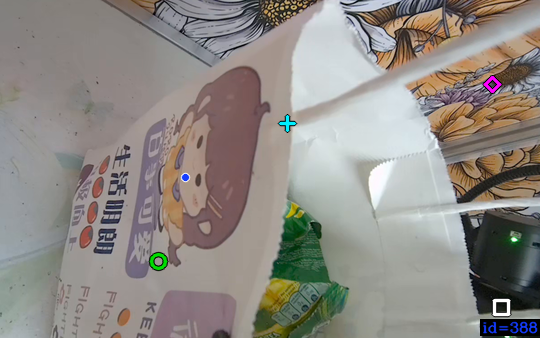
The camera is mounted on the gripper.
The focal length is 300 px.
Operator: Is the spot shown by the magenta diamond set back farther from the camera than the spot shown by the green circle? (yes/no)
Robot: yes
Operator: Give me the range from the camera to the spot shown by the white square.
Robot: 31.4 centimetres
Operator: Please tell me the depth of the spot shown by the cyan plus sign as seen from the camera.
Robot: 9.4 centimetres
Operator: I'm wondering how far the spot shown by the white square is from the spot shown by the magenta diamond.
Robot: 41.6 centimetres
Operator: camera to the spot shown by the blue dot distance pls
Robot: 13.2 centimetres
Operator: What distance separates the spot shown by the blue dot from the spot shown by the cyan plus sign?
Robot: 6.0 centimetres
